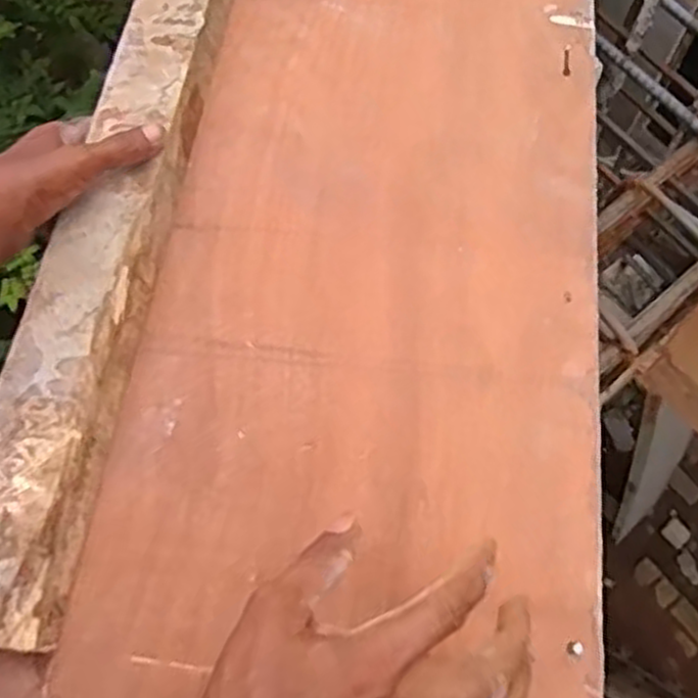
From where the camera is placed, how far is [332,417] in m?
0.494

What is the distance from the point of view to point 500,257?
51.3cm

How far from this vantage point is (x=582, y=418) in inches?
18.65

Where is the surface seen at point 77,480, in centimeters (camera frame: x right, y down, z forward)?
(-14.6, 6.8, 46.7)

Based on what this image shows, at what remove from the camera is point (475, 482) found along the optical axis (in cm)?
47.1

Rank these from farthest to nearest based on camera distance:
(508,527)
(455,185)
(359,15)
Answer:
1. (359,15)
2. (455,185)
3. (508,527)

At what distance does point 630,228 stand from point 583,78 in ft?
0.809

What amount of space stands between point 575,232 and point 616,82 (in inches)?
9.76

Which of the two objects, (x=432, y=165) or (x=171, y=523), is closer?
(x=171, y=523)

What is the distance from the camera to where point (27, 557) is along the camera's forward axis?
45.3 centimetres

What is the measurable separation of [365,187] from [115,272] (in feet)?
0.566

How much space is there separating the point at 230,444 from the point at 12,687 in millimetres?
161

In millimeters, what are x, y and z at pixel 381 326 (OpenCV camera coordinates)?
(22, -16, 506)

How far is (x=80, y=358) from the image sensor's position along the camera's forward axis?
484 mm

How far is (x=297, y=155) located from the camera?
0.556m

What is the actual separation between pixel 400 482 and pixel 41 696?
0.706ft

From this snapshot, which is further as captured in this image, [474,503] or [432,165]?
[432,165]

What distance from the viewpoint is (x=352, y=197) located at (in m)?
0.541

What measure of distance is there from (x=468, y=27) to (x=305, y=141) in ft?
0.530

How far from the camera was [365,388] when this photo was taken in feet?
1.626

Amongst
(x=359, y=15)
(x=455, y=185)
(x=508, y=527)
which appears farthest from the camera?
(x=359, y=15)

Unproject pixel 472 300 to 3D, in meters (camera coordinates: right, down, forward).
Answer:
(0.081, -0.032, 0.505)

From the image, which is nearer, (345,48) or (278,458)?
(278,458)
